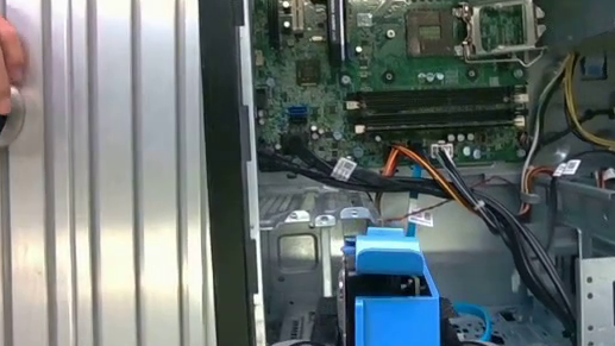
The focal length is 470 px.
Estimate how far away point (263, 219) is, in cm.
29.2
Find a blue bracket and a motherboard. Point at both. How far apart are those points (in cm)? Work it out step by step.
Blue bracket: pixel (396, 328), depth ≈ 11.5 cm
Motherboard: pixel (396, 30), depth ≈ 42.7 cm
Difference across the image ≈ 14.8 cm
Depth difference = 42.7 − 11.5 = 31.2 cm
Total distance = √(difference across the image² + depth difference²) = √(14.8² + 31.2²) = 34.5 cm
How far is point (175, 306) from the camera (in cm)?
43.8
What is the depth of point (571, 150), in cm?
43.9
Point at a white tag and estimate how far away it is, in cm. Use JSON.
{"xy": [344, 168], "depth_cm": 35.2}
